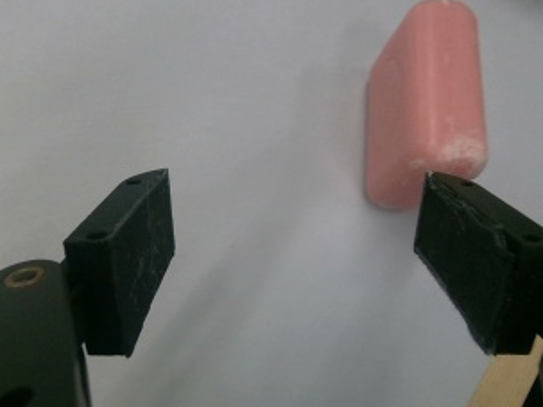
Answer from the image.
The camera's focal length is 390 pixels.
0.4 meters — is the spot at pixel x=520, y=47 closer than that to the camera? Yes.
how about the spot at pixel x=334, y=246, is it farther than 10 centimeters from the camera Yes.
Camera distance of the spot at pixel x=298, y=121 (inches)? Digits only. 7.6
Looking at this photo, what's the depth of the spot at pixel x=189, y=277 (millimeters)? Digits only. 161
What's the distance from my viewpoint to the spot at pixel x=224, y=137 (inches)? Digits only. 7.2
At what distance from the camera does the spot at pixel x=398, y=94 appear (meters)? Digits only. 0.159
